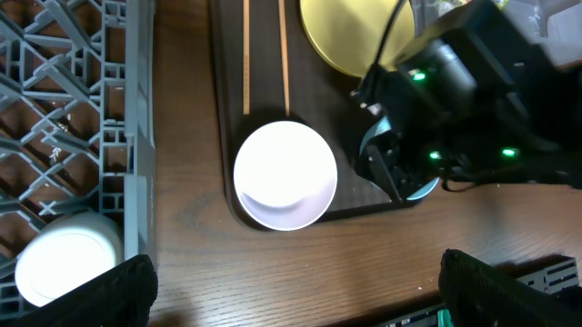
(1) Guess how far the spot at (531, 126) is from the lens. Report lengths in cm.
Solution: 18.2 centimetres
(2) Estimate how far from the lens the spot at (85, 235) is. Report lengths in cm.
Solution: 21.4 centimetres
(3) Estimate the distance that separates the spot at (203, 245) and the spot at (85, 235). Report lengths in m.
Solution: 0.137 metres
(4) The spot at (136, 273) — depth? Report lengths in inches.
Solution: 3.3 inches
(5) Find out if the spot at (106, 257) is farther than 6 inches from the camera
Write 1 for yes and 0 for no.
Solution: 1
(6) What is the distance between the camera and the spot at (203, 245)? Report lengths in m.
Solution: 0.335 metres
